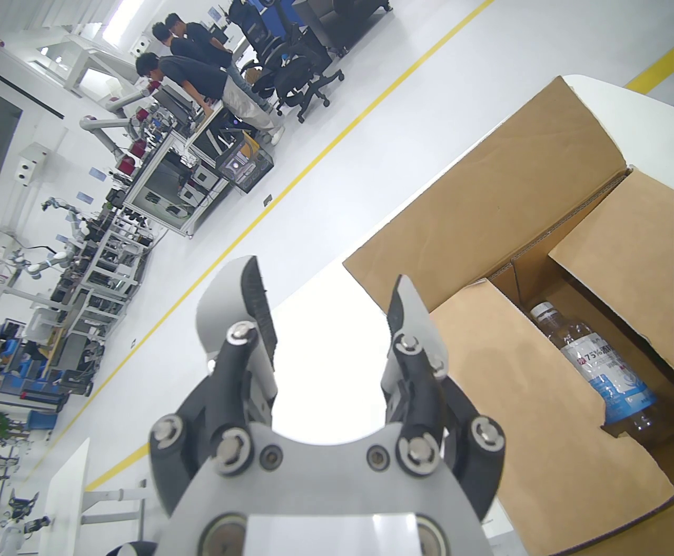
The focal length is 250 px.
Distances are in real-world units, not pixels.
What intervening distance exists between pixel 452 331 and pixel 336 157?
199.7 cm

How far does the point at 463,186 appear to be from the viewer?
0.269 metres

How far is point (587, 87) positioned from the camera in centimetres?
42.6

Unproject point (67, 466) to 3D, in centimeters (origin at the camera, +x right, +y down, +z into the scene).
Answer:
(-162.6, 116.6, 137.8)

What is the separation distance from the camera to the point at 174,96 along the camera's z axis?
2519 mm

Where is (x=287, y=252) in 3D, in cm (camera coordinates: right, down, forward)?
(-30.8, -20.4, 190.3)

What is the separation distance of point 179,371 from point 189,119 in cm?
256.0

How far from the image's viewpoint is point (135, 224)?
4.471m

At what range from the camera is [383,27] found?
2.375 meters

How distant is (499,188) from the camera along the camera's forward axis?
25.9cm

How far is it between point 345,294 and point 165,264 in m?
4.020

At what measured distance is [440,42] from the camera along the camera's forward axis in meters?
1.742

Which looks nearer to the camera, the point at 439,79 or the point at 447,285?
the point at 447,285

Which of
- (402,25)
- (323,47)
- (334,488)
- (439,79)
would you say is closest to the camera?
(334,488)

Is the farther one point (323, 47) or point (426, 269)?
point (323, 47)

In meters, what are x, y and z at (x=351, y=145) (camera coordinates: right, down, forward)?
(0.181, -1.038, 1.933)

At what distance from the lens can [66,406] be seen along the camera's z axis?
4.479 m

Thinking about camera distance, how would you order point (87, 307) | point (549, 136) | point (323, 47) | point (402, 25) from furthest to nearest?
point (87, 307) → point (323, 47) → point (402, 25) → point (549, 136)

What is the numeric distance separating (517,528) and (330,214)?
172.0 cm

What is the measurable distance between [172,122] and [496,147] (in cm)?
334.1

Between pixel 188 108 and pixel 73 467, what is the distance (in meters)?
3.289

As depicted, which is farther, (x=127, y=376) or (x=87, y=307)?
(x=87, y=307)

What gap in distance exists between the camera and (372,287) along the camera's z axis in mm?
315
